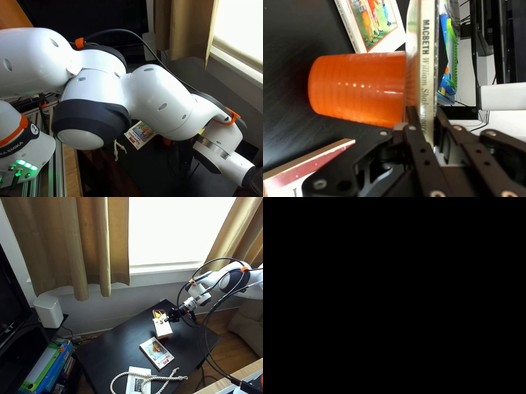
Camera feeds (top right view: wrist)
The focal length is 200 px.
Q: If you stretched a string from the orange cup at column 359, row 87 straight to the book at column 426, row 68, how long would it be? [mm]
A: 70
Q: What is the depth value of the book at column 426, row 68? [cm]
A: 12.8
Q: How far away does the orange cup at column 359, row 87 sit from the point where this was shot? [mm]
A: 175
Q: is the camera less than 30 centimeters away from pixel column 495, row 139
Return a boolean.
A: True
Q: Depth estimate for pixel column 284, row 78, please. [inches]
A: 7.2
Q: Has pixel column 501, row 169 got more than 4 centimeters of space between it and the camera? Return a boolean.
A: True
